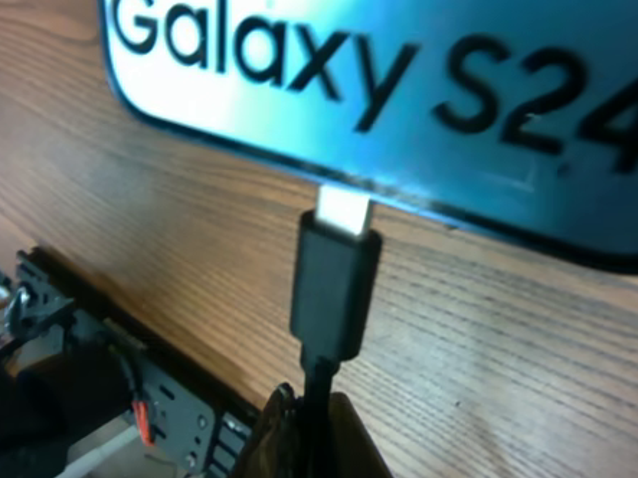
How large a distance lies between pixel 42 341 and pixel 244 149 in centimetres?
41.3

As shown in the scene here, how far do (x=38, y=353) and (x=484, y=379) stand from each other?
0.36 metres

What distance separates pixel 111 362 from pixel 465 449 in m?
0.25

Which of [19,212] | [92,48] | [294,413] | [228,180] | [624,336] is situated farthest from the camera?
[19,212]

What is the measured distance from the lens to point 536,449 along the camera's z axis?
0.779 ft

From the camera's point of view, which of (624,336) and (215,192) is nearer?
(624,336)

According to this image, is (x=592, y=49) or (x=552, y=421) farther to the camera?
(x=552, y=421)

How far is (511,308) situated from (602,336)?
0.132 feet

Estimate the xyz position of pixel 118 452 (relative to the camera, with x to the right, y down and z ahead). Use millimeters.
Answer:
(-831, 888, 1925)

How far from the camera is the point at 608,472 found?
0.22 m

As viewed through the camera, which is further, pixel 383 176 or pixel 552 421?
pixel 552 421

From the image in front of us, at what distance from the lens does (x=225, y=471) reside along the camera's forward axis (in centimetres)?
33.6

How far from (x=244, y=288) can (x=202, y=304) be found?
4.4 centimetres

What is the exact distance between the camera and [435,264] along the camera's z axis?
0.24 m

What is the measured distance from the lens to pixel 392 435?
28.1cm

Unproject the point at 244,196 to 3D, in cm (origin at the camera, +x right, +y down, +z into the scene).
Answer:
(-4.7, -2.7, 29.7)

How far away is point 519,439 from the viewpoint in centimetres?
24.1

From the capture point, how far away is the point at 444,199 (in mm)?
49

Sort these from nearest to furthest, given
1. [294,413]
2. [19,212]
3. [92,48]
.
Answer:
[294,413] < [92,48] < [19,212]

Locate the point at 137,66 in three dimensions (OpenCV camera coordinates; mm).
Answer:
(-24, -23, 63)

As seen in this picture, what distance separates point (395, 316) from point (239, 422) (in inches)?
5.57

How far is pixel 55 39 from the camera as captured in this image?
0.36 metres

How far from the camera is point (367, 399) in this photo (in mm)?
283
